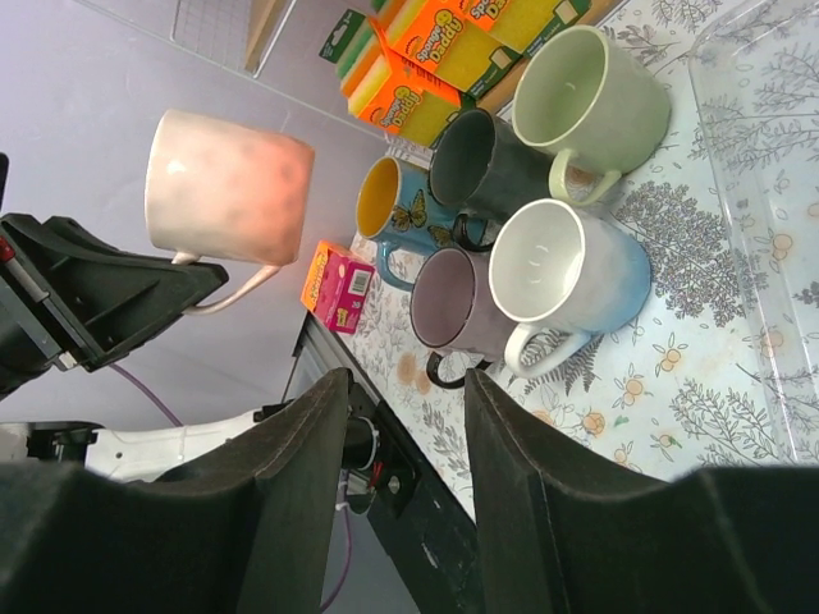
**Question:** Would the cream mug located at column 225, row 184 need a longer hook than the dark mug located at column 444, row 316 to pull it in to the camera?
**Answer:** no

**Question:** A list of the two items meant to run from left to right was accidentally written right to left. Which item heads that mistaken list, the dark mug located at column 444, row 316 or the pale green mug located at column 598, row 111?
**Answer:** the pale green mug

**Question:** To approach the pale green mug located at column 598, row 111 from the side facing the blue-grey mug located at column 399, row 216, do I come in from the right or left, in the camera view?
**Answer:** left

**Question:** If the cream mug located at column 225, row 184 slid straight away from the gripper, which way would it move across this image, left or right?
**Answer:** left

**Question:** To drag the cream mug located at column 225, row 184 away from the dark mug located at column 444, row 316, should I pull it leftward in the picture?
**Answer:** yes

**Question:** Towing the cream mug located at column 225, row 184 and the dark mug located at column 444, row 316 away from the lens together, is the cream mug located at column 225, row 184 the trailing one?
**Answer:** yes

